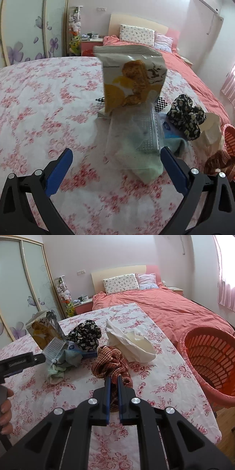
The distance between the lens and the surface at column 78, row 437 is 4.0 centimeters.
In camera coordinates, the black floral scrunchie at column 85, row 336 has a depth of 21.6 centimeters.
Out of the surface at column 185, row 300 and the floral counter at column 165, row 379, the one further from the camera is the surface at column 185, row 300.
